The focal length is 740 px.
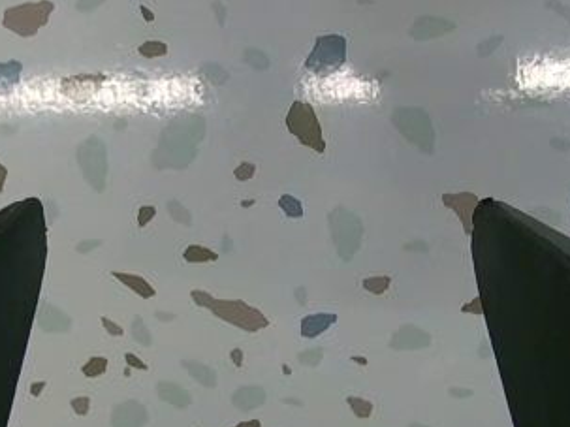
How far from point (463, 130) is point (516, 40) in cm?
3.4

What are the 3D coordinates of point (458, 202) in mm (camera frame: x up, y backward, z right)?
(4, -256, 59)

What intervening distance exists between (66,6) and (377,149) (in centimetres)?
11.8

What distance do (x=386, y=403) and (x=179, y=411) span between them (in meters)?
0.086

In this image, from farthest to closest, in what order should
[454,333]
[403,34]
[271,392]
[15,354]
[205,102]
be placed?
[271,392] > [454,333] > [205,102] > [403,34] > [15,354]

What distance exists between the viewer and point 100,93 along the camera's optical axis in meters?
0.262

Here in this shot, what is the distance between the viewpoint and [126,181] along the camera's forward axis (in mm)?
275

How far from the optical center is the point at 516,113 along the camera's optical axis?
0.783ft

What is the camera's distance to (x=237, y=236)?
27.7cm

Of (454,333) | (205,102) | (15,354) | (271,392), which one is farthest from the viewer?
(271,392)

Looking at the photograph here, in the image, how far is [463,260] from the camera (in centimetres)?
26.5

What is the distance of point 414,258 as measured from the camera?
0.268 m

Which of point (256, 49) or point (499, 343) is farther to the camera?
point (256, 49)

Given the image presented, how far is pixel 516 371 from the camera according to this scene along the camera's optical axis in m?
0.128

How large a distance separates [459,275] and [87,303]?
0.482 ft

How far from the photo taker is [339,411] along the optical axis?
303 millimetres

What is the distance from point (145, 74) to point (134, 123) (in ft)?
0.063

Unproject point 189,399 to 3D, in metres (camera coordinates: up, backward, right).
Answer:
(-0.076, -0.315, -0.040)

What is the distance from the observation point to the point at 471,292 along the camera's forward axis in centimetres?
27.0

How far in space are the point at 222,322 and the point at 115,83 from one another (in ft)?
0.334

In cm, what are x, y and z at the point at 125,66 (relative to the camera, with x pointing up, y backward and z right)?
(5.2, -25.5, -5.6)

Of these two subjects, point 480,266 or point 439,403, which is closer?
point 480,266
